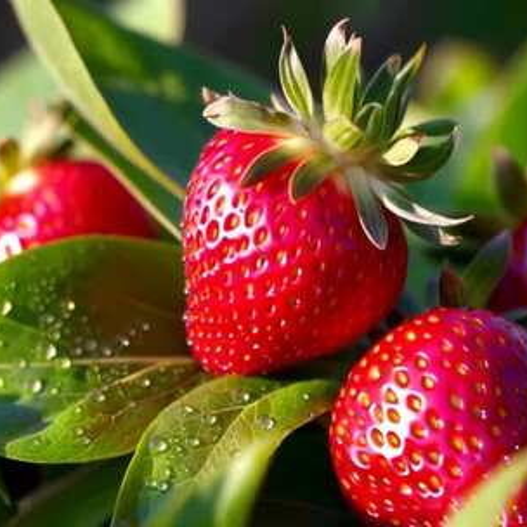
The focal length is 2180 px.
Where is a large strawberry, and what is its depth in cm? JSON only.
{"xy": [305, 212], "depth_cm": 28.8}
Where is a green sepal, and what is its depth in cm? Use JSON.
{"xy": [409, 207], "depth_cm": 28.9}
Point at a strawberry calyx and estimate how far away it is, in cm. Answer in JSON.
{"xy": [347, 136], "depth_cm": 28.7}
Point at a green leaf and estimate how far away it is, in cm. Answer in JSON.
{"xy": [63, 347], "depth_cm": 30.0}
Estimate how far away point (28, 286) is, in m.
0.303
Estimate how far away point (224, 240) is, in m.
0.291
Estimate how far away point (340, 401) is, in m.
0.289
